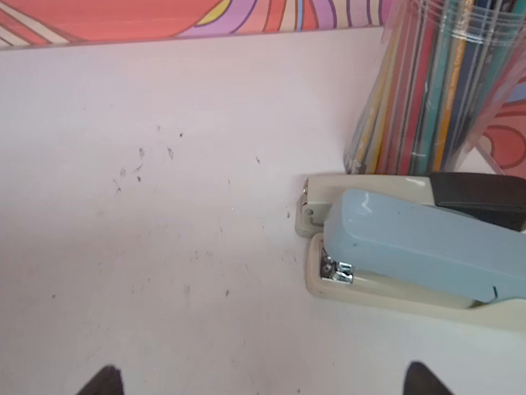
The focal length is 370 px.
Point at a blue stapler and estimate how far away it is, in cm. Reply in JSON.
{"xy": [397, 254], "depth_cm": 20.2}
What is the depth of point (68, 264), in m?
0.245
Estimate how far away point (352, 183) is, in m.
0.249
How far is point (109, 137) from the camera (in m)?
0.321
